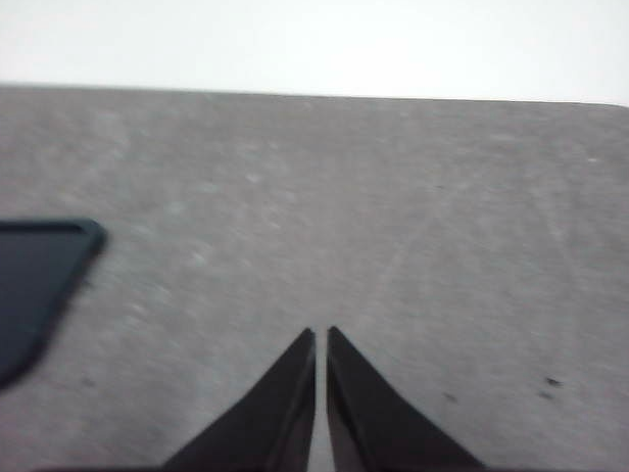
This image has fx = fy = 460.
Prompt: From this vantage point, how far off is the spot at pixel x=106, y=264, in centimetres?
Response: 34.0 centimetres

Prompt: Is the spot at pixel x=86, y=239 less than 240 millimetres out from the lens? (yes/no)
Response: no

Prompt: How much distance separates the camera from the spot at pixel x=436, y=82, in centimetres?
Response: 68.6 centimetres

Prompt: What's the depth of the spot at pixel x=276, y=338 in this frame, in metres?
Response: 0.285 metres

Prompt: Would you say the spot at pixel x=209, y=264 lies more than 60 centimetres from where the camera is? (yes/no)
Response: no

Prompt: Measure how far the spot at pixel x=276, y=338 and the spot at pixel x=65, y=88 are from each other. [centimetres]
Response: 57.8 centimetres

